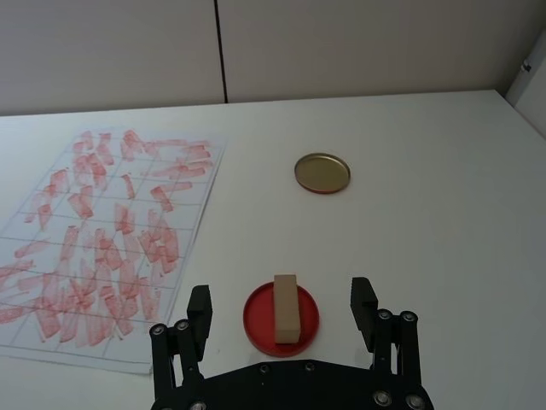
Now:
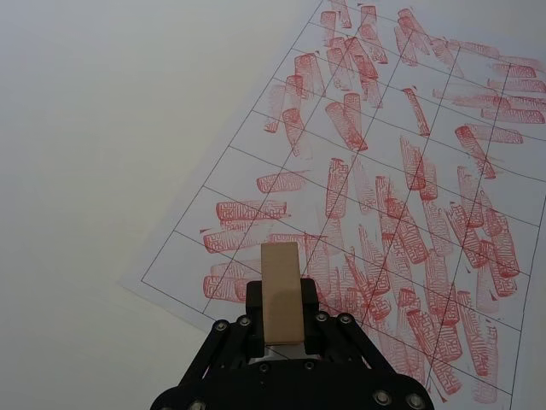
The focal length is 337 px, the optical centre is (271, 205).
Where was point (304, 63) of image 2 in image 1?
[58, 176]
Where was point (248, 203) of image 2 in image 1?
[7, 266]
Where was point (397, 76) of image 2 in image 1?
[119, 169]
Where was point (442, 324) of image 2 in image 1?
[127, 298]
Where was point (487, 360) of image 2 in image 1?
[152, 309]
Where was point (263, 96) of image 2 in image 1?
[26, 202]
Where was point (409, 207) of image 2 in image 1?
[114, 241]
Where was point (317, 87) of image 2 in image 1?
[64, 188]
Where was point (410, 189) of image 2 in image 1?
[117, 230]
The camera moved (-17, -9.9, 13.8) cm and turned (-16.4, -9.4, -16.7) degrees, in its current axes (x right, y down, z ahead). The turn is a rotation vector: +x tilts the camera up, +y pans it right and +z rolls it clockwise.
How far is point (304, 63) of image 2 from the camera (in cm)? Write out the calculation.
Match in image 1: (58, 176)
Lens distortion: small
Corrected for the turn = (58, 176) rotated by (16.4, 9.4, 16.7) degrees = (144, 27)
Shift in x = 144 - 304 = -160 px
Pixels from centre = 144 - 271 = -127 px
Depth = (focal length · move right - pixels from centre · move ahead) / shift = (337 · (-17) - (-127) · 13.8) / (-160) = (-5729 - (-1752.6)) / (-160) = -3976.4 / (-160) = 24.9 cm
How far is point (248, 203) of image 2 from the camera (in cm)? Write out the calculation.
Match in image 1: (7, 266)
Lens distortion: small
Corrected for the turn = (7, 266) rotated by (16.4, 9.4, 16.7) degrees = (90, 104)
Shift in x = 90 - 248 = -158 px
Pixels from centre = 90 - 271 = -181 px
Depth = (focal length · move right - pixels from centre · move ahead) / shift = (337 · (-17) - (-181) · 13.8) / (-158) = (-5729 - (-2497.8)) / (-158) = -3231.2 / (-158) = 20.5 cm
